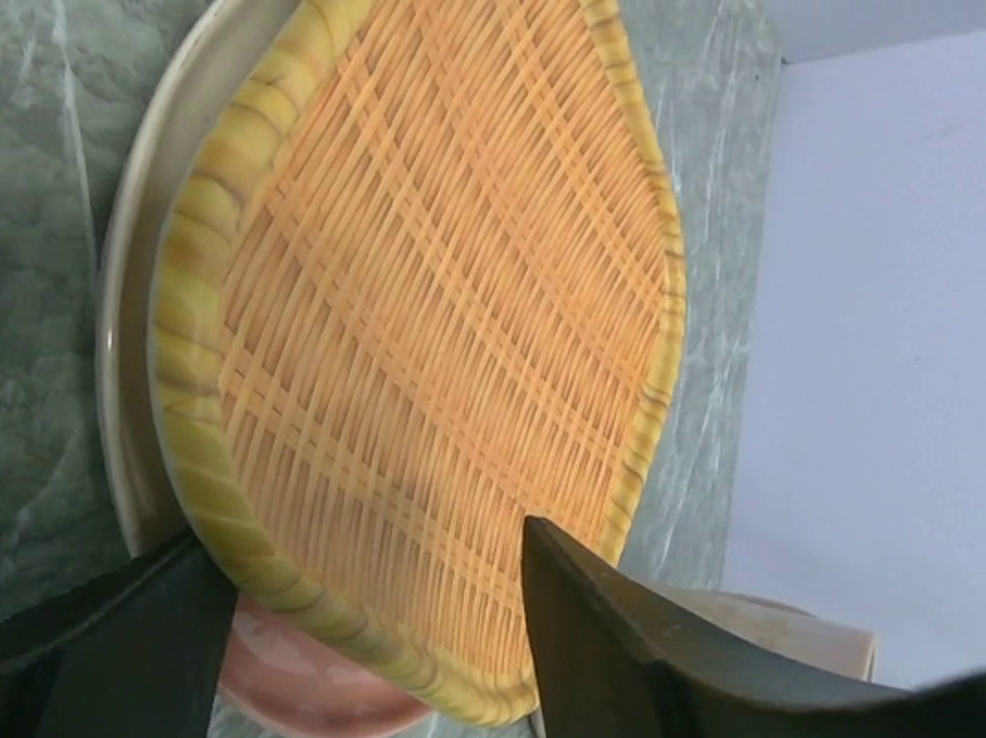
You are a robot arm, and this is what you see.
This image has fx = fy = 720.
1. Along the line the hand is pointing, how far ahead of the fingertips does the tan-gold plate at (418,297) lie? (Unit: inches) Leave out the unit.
2.3
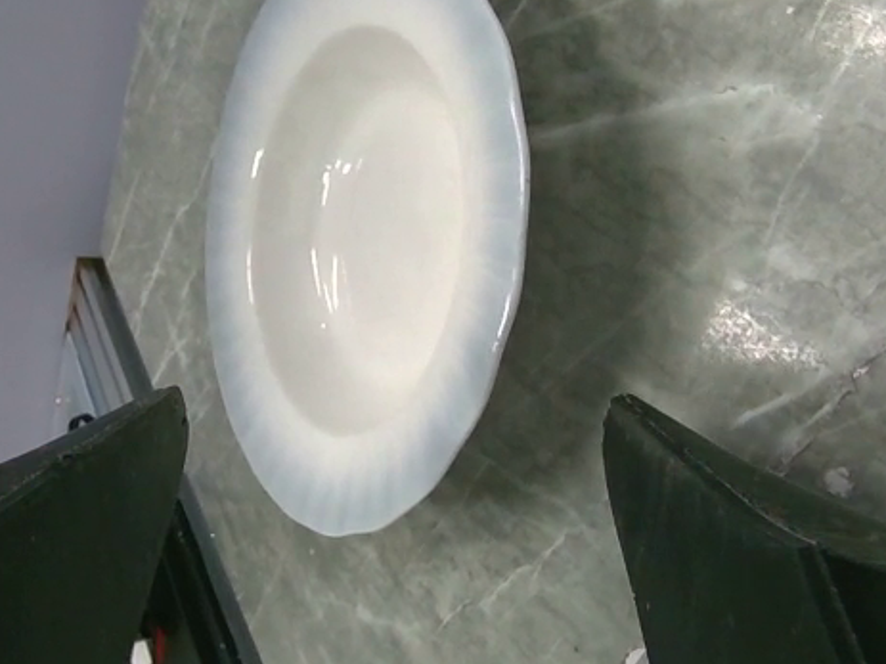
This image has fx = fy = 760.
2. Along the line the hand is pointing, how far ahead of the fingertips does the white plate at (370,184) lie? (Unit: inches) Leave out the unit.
4.7
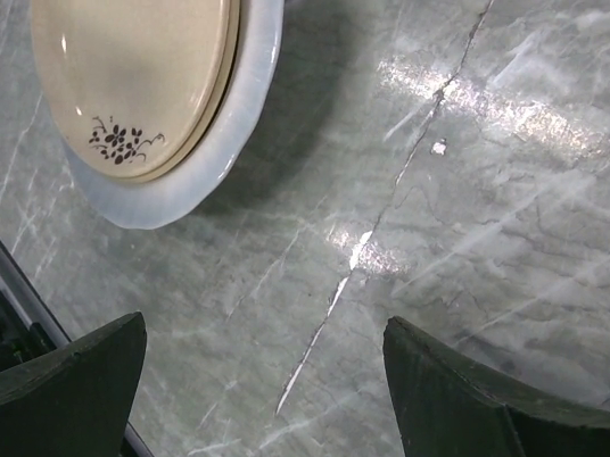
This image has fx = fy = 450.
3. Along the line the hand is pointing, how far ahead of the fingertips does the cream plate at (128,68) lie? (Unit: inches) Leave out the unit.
5.9
